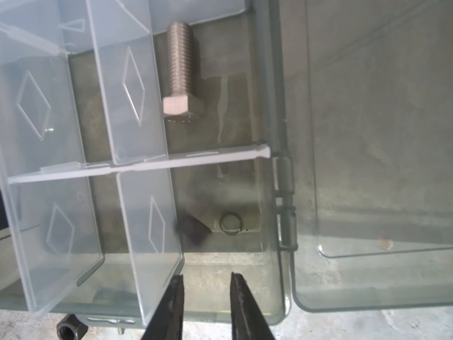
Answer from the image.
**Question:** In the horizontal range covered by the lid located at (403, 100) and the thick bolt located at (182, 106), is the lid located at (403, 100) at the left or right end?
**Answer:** right

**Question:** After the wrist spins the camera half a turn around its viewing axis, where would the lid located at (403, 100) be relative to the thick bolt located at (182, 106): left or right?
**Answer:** left

